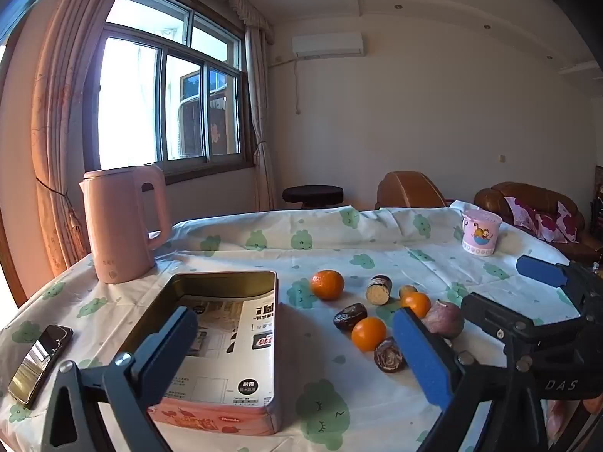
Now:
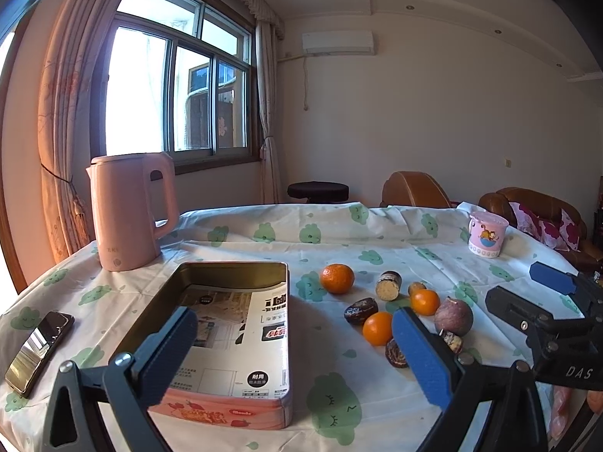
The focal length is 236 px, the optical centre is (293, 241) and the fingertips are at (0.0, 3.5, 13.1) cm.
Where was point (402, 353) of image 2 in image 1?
[392, 358]
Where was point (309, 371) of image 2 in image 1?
[298, 378]
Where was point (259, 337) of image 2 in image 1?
[250, 345]
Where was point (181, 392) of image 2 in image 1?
[175, 400]
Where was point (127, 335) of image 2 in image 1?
[123, 346]
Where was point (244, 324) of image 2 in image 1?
[236, 333]
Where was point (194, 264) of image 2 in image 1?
[186, 275]
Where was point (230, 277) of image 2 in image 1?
[222, 286]
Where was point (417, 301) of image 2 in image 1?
[407, 305]
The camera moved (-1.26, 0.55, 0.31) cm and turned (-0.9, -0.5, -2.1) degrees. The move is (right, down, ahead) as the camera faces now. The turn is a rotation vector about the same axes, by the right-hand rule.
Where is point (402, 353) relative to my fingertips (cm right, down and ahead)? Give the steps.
Same point in image 1: (392, 358)
Lens distortion: too large to triangulate
Depth by eye ≈ 18.3 cm
Right of the camera ≈ 10.0 cm
Down from the camera ≈ 10.3 cm
From the fingertips = (right, down, depth) - fingertips = (10.0, 10.3, 18.3) - (0.0, 3.5, 13.1) = (10.0, 6.8, 5.2) cm
Is that point where the fingertips would close? no
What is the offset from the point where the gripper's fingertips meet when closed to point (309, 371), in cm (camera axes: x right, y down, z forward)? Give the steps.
Same point in image 1: (298, 378)
Lens distortion: too large to triangulate
Depth by eye ≈ 19.3 cm
Right of the camera ≈ 1.4 cm
Down from the camera ≈ 11.9 cm
From the fingertips = (right, down, depth) - fingertips = (1.4, 11.9, 19.3) - (0.0, 3.5, 13.1) = (1.4, 8.4, 6.2) cm
Is that point where the fingertips would close? no
